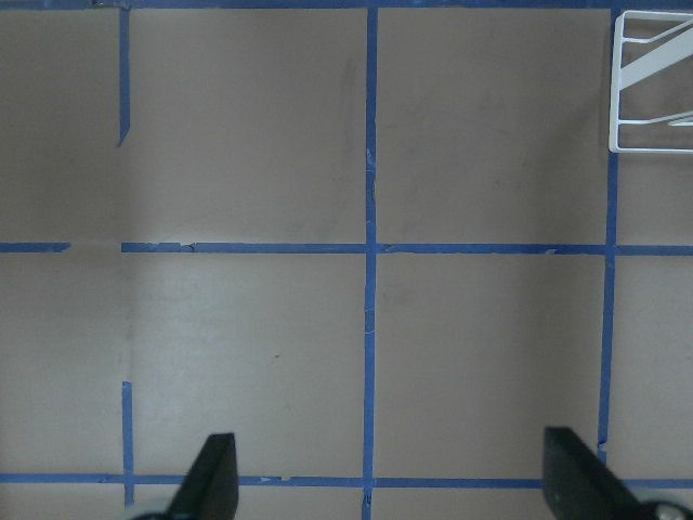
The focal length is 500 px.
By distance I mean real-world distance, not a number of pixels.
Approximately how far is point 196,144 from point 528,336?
38.2cm

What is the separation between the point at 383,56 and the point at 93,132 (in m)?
0.30

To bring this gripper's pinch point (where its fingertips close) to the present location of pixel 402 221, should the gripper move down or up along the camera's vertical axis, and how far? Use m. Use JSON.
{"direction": "up", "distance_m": 0.096}

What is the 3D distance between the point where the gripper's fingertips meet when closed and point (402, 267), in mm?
349

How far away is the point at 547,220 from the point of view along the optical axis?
19.61 inches

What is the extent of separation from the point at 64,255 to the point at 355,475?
37.0cm

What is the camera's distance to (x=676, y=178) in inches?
19.44

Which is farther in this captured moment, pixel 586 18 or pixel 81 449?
pixel 81 449

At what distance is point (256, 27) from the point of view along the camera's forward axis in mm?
490

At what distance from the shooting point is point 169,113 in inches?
19.53

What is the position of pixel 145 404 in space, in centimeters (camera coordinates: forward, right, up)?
(51.4, -20.7, -14.8)

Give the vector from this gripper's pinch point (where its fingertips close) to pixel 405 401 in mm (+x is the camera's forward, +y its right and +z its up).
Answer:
(351, 46, -86)

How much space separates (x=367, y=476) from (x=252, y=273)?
0.780ft

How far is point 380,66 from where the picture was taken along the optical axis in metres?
0.49

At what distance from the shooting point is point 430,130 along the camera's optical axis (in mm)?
494

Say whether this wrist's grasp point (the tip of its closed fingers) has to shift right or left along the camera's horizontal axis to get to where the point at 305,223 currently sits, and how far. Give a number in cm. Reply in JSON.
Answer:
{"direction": "left", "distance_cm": 5.4}

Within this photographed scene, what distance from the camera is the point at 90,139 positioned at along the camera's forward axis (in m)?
0.50

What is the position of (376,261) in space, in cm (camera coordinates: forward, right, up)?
(50.2, 2.7, -0.2)

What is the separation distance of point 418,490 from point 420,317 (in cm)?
17.8

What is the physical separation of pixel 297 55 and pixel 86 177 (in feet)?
0.79

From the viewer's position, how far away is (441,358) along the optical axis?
0.51m

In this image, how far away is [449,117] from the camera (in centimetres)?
49.3

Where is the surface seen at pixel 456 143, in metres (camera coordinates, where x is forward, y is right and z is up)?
(0.495, 0.106, 0.114)
